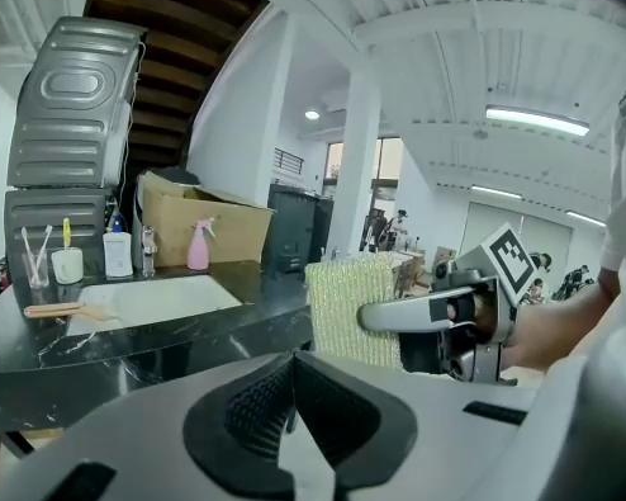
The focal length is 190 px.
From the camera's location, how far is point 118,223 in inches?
17.00

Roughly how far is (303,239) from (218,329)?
141.0cm

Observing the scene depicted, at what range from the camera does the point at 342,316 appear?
0.186 m

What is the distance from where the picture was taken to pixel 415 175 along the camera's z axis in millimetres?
5280

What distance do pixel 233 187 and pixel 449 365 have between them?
1472 mm

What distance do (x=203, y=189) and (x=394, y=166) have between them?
5439 mm

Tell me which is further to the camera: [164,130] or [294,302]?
[164,130]

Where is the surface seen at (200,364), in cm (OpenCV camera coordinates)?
(-22.5, 23.5, 31.3)

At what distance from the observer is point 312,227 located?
1.801 m

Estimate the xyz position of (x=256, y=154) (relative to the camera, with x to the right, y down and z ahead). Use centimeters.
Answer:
(-34.5, -62.0, 112.2)

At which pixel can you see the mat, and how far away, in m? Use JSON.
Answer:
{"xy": [153, 299], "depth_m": 0.440}

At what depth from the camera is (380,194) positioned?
5.573 m

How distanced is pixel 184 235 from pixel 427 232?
22.115 feet

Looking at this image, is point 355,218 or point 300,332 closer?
point 300,332

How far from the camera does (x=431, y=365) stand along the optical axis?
0.566ft

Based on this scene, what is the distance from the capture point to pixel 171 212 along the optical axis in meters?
0.600

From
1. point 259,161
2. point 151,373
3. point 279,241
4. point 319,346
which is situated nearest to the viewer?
point 319,346

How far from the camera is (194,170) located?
6.363 ft
